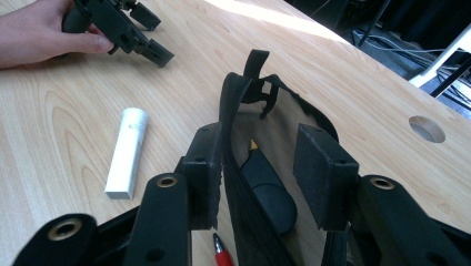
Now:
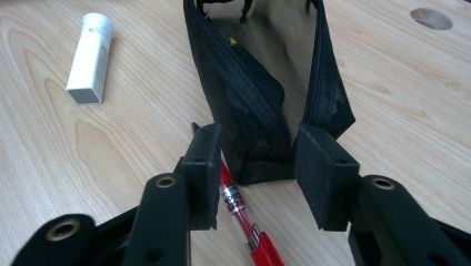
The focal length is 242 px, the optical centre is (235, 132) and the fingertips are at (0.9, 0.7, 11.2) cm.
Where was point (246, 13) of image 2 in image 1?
[267, 112]
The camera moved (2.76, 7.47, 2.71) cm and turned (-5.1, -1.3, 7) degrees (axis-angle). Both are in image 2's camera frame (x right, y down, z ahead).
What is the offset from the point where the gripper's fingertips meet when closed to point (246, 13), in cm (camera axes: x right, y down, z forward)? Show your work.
In image 1: (267, 112)
Lens distortion: small
Without the rotation = (267, 112) rotated by (5.1, 1.3, -7) degrees = (269, 86)
Disparity in y = 86 - 13 = 73 px
Pixels from centre = 86 - 132 = -46 px
Depth = (focal length × move down - pixels from centre × move ahead) / disparity = (242 × 7.47 - (-46) × 2.71) / 73 = (1807.74 - (-124.66)) / 73 = 1932.4 / 73 = 26.5 cm
Right of the camera = (x - centre x) × depth / focal length = (246 - 235) × 26.5 / 242 = 1.2 cm
Down from the camera = (y - centre y) × depth / focal length = (13 - 132) × 26.5 / 242 = -13.0 cm
From the fingertips = (right, down, depth) - fingertips = (1.2, -13.0, 26.5) - (0.9, 0.7, 11.2) = (0.3, -13.7, 15.3) cm
Between the fingers? no
